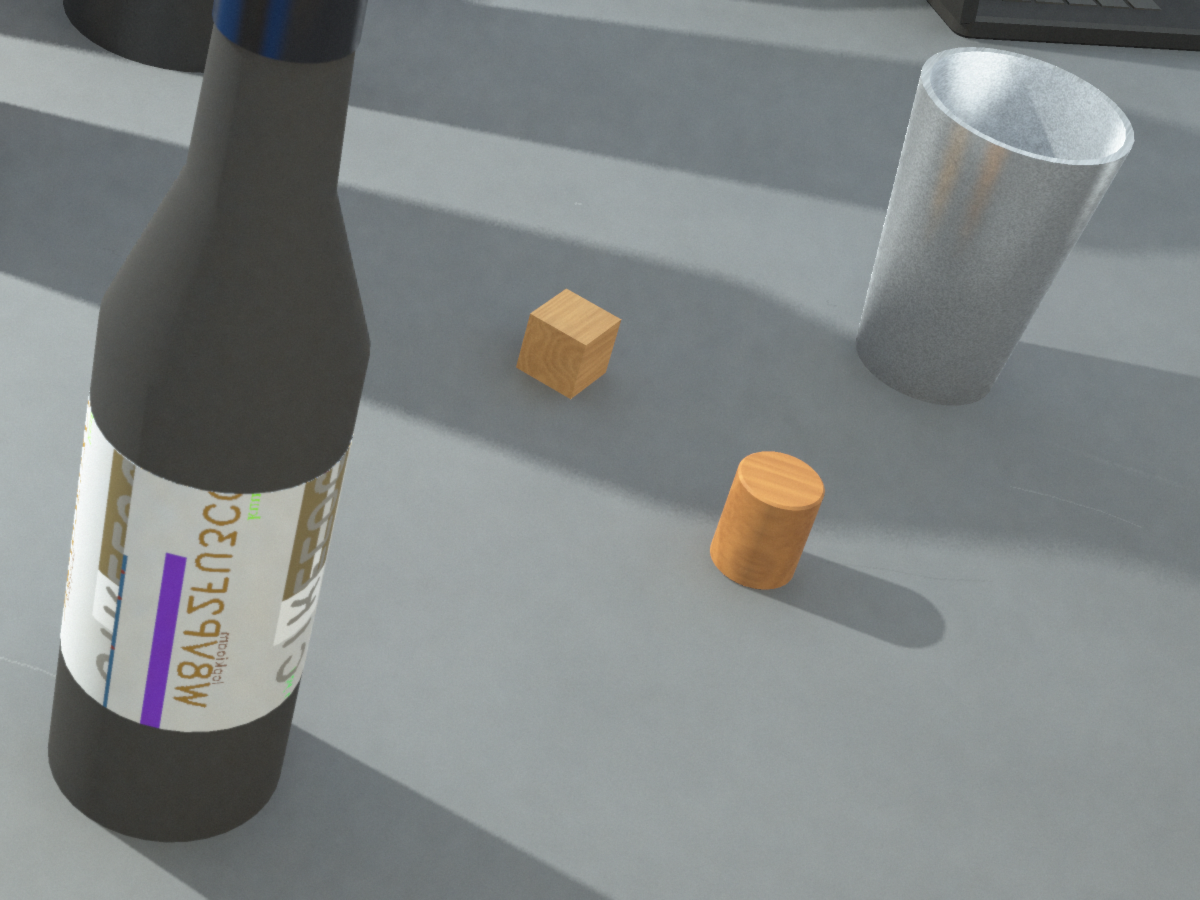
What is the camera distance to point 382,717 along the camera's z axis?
0.597 meters

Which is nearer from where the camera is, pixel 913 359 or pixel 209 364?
pixel 209 364

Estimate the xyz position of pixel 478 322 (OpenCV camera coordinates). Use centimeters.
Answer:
(-4.2, -4.4, 75.4)

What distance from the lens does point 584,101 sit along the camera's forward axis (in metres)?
0.895

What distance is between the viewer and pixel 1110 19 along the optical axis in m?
1.057

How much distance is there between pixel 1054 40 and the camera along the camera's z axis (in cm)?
104.6

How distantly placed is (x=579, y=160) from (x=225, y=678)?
15.33 inches

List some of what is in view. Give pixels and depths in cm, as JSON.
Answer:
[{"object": "cube", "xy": [568, 343], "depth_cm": 72.2}, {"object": "bottle", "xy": [216, 444], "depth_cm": 46.9}]

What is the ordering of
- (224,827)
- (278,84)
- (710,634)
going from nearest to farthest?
1. (278,84)
2. (224,827)
3. (710,634)

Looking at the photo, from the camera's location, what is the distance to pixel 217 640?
50.5 centimetres

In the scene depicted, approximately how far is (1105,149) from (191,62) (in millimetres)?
343

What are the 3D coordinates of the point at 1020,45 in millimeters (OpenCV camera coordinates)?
(199, -192, 1039)

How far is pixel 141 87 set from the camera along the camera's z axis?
2.699 ft

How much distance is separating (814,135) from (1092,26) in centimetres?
20.8

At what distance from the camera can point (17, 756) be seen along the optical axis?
1.825 feet

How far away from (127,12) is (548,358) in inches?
9.07

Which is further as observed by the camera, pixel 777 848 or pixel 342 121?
pixel 777 848

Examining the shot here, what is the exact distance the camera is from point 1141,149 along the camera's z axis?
0.982 metres
